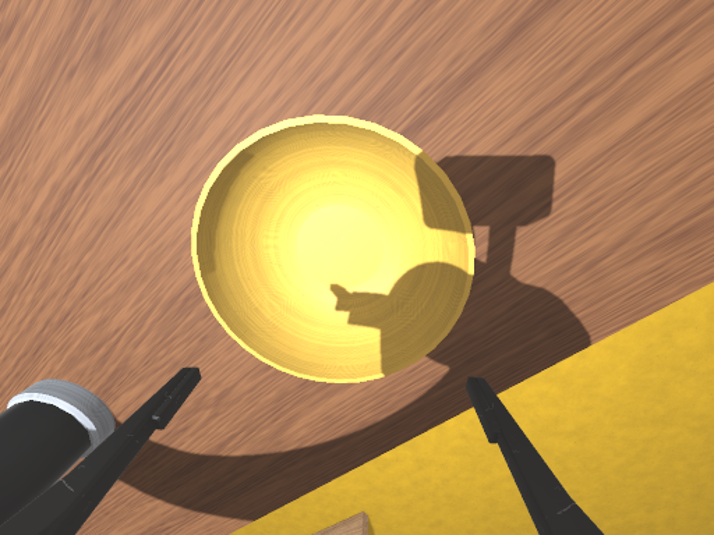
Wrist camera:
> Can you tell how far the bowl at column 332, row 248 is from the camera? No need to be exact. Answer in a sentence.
The range from the camera to the bowl at column 332, row 248 is 193 mm.
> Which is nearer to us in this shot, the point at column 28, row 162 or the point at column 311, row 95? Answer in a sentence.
In the comparison between the point at column 28, row 162 and the point at column 311, row 95, the closer to the camera is the point at column 311, row 95.
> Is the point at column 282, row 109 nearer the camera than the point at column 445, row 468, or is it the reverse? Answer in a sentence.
Between the point at column 282, row 109 and the point at column 445, row 468, the one closer to the camera is the point at column 282, row 109.
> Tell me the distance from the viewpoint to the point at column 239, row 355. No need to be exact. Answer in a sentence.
The range from the camera to the point at column 239, row 355 is 240 mm.
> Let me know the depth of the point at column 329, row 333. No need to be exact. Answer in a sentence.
Relative to the camera, the point at column 329, row 333 sits at a depth of 200 mm.
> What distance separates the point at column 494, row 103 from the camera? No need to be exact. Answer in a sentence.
The point at column 494, row 103 is at a depth of 158 mm.
